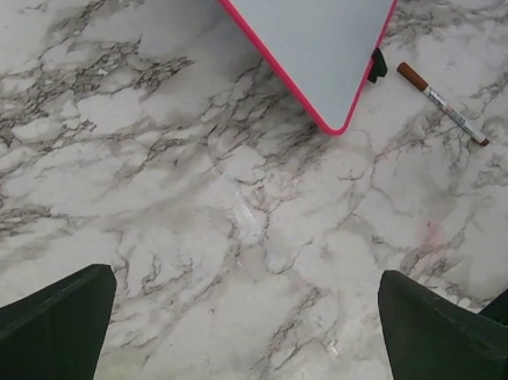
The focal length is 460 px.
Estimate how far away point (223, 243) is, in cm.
42.3
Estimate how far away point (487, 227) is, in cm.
51.6
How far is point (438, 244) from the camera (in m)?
0.491
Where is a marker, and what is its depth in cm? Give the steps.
Location: (405, 70)
Opposite edges: (400, 65), (486, 144)
Size in pixels = sqrt((486 - 400)**2 + (144 - 65)**2) = 117 px
True size ~ 14.0 cm
Distance from the camera = focal length * true size / size in pixels = 460 * 14.0 / 117 = 55.0 cm
